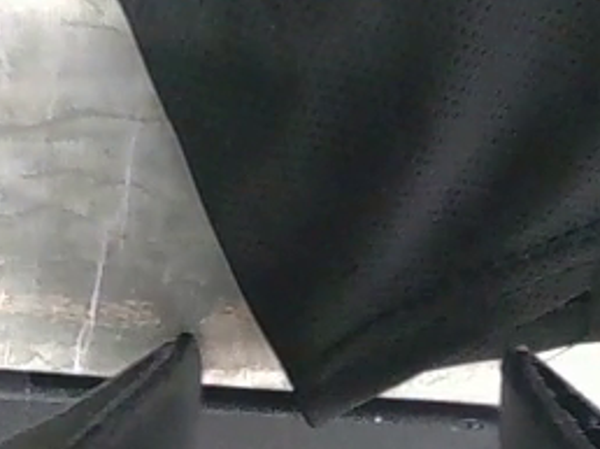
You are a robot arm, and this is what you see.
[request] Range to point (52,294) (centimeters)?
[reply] 14.3cm, roughly.
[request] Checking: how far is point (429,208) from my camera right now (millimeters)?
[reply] That's 133mm.
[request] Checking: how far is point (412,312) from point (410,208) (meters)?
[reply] About 0.023m, straight-line.
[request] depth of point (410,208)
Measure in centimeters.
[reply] 13.3cm.
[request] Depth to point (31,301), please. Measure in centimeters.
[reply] It's 14.4cm away.
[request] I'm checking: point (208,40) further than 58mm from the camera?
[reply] Yes
